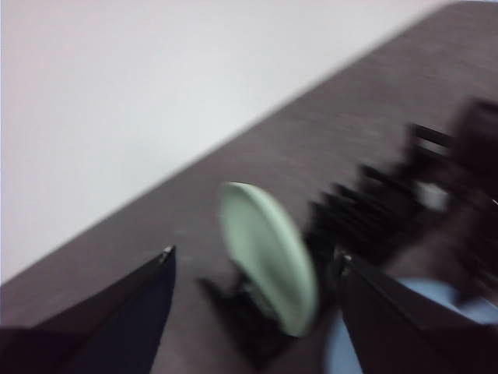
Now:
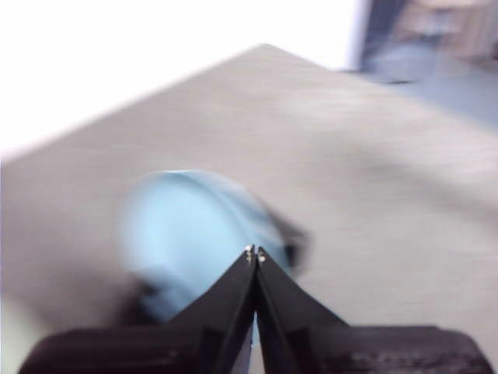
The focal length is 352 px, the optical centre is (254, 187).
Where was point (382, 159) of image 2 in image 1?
out of view
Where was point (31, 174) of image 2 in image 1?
[222, 147]
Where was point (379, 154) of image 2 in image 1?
out of view
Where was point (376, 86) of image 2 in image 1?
out of view
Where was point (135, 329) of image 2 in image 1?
on the gripper
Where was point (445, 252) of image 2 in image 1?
out of view
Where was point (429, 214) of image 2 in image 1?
out of view
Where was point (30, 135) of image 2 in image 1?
[219, 118]
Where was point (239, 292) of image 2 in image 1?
on the gripper
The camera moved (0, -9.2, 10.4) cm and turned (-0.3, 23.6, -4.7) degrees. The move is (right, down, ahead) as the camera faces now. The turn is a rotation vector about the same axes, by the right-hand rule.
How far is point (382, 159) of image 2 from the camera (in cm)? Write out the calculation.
Match in image 1: out of view, so can't triangulate
Depth by eye ≈ 66.1 cm
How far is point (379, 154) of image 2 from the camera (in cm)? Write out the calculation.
Match in image 1: out of view, so can't triangulate
Depth by eye ≈ 67.0 cm
